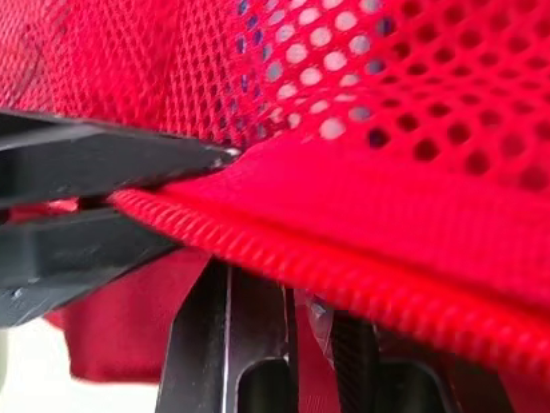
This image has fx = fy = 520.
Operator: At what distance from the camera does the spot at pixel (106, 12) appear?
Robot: 11.8cm
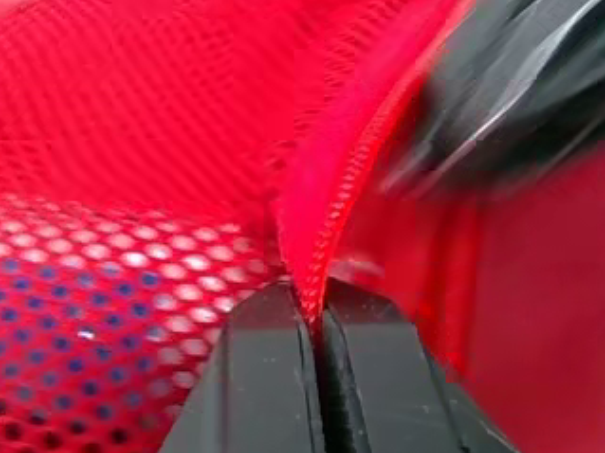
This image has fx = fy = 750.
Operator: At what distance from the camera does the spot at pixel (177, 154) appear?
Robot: 12.3cm
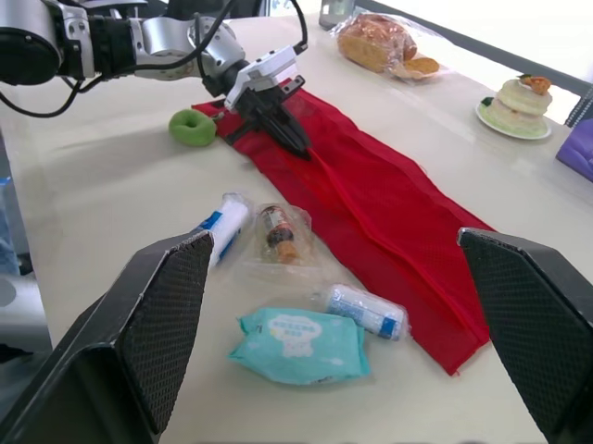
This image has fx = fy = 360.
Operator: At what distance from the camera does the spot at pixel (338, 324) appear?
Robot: 27.7cm
